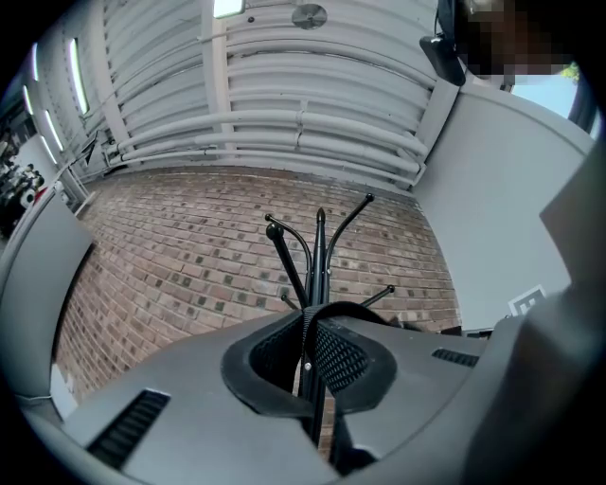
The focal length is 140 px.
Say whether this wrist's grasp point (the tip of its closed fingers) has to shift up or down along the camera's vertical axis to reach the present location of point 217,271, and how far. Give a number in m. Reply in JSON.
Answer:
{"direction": "down", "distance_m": 0.087}

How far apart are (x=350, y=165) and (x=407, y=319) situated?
109.4 cm

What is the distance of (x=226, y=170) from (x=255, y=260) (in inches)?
37.68

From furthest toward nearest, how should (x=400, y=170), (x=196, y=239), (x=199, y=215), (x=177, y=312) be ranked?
1. (x=400, y=170)
2. (x=199, y=215)
3. (x=196, y=239)
4. (x=177, y=312)

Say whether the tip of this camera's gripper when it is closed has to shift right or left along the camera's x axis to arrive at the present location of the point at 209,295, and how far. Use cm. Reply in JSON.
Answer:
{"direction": "left", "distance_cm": 39.7}

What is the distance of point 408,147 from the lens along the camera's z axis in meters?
0.788

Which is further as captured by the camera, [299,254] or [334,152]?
[334,152]

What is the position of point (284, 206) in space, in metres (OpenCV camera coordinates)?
(-0.113, -0.215, 0.873)

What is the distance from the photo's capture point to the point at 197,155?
112.5 centimetres

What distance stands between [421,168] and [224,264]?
153.9cm

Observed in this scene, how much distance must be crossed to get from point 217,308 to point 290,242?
0.447m

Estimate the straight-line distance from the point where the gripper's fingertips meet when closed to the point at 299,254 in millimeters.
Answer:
572

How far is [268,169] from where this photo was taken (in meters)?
1.145

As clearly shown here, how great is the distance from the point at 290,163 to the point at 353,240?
2.918ft

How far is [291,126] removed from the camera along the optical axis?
1.069m

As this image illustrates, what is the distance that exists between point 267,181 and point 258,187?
9.3 centimetres

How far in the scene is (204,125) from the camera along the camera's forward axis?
823 millimetres

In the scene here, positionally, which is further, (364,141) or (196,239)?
(364,141)

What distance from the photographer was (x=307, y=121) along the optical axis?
798mm

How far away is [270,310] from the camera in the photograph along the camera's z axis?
1.707 feet

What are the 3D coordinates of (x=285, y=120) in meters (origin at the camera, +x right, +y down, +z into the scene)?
(-0.117, -0.822, 0.810)

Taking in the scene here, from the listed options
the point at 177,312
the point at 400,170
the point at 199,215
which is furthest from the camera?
the point at 400,170

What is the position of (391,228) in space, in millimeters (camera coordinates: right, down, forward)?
(597, -78, 870)

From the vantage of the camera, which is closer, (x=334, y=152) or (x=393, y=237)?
(x=393, y=237)

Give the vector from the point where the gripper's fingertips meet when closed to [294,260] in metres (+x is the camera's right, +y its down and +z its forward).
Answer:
(-0.044, 0.042, 0.548)

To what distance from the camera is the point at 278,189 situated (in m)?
0.971

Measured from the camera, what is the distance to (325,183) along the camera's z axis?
1091mm
